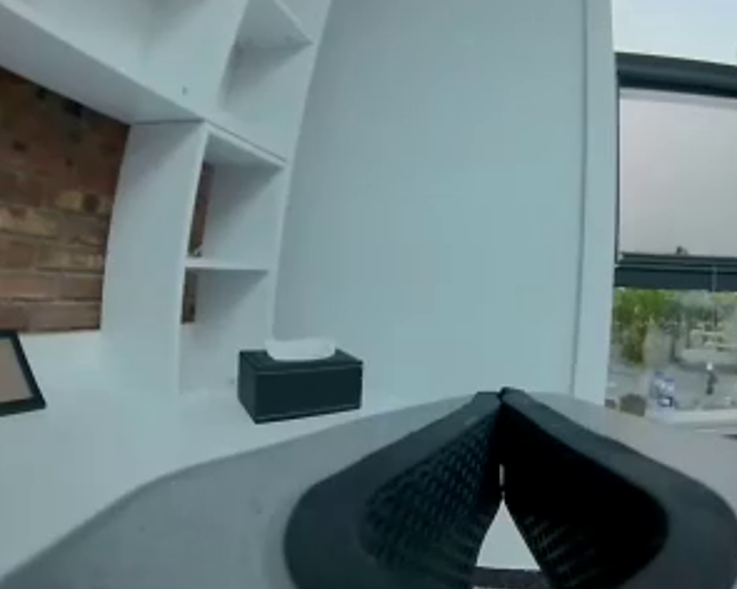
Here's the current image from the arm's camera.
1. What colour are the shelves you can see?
White.
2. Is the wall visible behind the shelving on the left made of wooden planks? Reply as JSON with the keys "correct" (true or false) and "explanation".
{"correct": false, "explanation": "The wall visible behind the shelving on the left is brick, not wooden planks."}
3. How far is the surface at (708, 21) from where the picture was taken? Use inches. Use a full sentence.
By my estimate, the surface at (708, 21) is 36.7 in from the camera.
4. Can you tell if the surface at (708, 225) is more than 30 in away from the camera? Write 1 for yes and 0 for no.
1
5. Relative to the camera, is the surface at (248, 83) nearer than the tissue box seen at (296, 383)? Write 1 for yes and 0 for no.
0
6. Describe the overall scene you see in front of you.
I'm looking across a white surface in a room, with white shelving on the left and a plain pale wall in the middle. A tissue box sits on the surface near the shelving, and part of a dark frame shows at the left edge. On the right, a window looks out onto greenery, and my gripper fingers are in the foreground.
